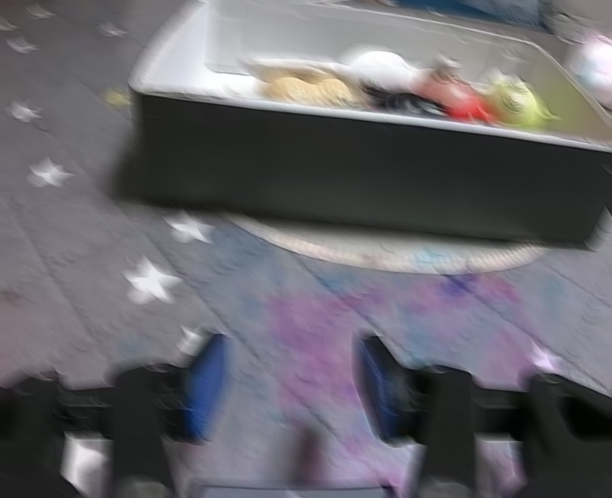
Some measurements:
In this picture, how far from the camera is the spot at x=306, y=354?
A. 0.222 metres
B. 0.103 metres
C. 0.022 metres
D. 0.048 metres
A
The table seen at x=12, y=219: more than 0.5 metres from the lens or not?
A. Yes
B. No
B
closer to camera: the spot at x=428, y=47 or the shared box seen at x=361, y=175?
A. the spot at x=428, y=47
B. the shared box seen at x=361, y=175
B
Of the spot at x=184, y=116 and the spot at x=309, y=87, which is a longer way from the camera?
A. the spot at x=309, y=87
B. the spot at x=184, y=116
A
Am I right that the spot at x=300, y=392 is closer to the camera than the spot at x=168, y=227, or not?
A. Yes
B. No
A
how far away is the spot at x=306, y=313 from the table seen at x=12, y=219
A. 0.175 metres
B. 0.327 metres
A
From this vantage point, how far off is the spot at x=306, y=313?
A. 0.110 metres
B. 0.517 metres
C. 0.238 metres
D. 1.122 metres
C
